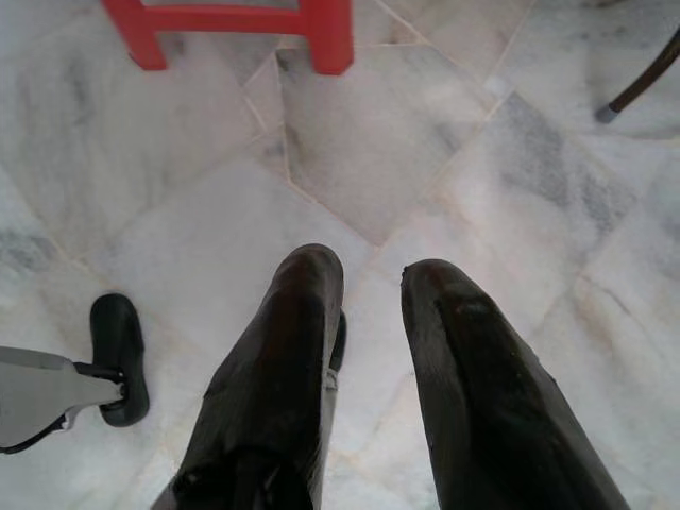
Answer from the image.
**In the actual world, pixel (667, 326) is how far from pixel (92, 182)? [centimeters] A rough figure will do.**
roughly 93 centimeters

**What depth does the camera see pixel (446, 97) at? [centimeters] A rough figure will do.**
Approximately 68 centimeters.

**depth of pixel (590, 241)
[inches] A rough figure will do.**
Pixel (590, 241) sits about 26 inches away.

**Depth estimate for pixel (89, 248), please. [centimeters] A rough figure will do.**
I'd estimate 65 centimeters.

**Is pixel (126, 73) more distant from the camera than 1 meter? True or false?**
false

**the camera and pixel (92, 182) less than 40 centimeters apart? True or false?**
false

